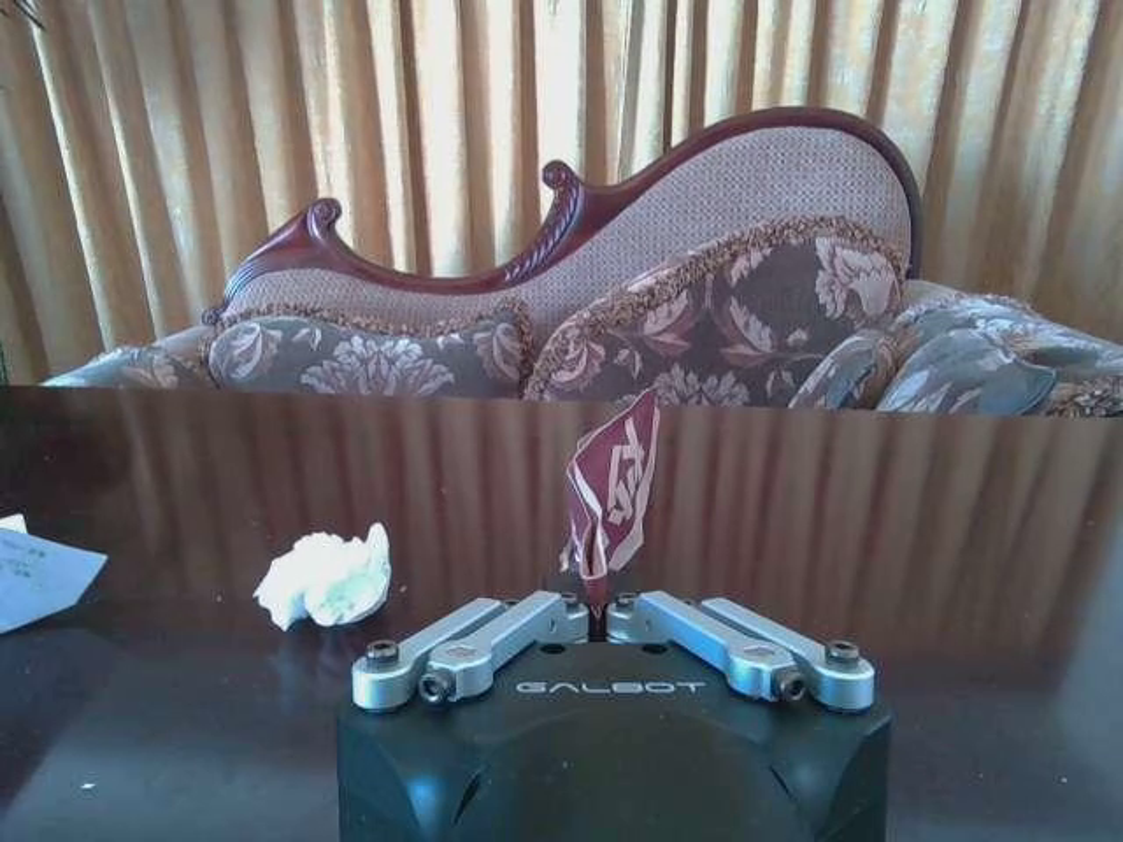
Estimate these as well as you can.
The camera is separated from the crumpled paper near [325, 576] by 24 centimeters.
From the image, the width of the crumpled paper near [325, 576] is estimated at 5 centimeters.
